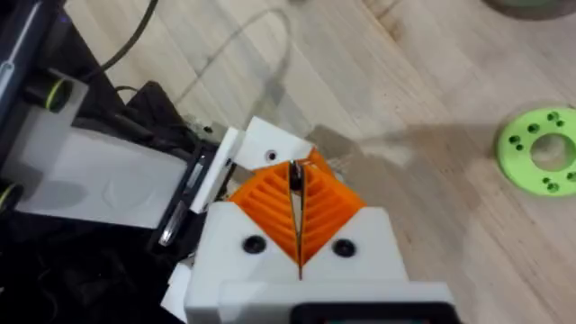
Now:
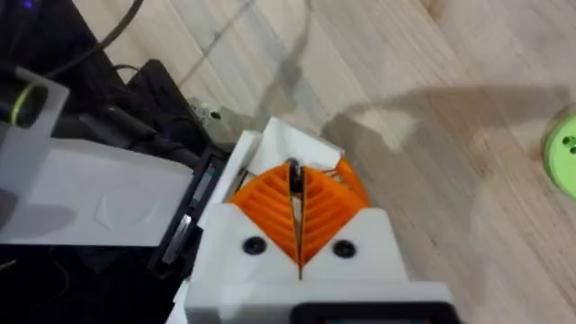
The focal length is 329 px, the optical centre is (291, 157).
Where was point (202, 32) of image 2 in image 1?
[196, 58]
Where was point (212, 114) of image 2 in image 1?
[205, 129]
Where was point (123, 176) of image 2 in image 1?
[129, 160]
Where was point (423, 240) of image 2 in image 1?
[398, 237]
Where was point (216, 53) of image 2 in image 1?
[208, 75]
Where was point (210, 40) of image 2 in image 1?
[203, 63]
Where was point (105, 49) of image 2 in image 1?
[107, 72]
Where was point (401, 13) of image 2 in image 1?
[368, 37]
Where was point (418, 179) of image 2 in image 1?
[390, 180]
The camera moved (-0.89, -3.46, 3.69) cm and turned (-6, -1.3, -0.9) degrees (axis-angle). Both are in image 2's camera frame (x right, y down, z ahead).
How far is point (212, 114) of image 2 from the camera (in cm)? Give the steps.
Match in image 1: (205, 129)
Lens distortion: small
With the camera's turn undone = (205, 129) rotated by (6, 1.3, 0.9) degrees = (212, 93)
Disparity in y = 93 - 114 = -21 px
Pixels from centre = 93 - 157 = -64 px
Depth = (focal length × move down - pixels from centre × move ahead) / disparity = (329 × (-3.46) - (-64) × 3.69) / (-21) = (-1138.34 - (-236.16)) / (-21) = -902.18 / (-21) = 43.0 cm
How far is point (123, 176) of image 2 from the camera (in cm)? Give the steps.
Match in image 1: (129, 160)
Lens distortion: small
With the camera's turn undone = (129, 160) rotated by (6, 1.3, 0.9) degrees = (138, 123)
Disparity in y = 123 - 176 = -53 px
Pixels from centre = 123 - 157 = -34 px
Depth = (focal length × move down - pixels from centre × move ahead) / disparity = (329 × (-3.46) - (-34) × 3.69) / (-53) = (-1138.34 - (-125.46)) / (-53) = -1012.88 / (-53) = 19.1 cm
